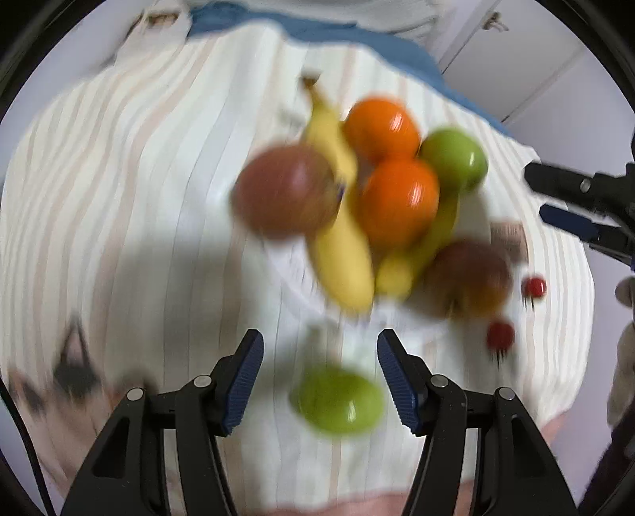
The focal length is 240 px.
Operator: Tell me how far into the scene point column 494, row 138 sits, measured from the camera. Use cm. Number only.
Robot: 27.5
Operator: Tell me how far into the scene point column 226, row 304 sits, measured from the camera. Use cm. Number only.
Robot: 14.6
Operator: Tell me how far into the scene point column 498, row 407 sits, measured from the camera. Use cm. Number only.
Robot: 5.2
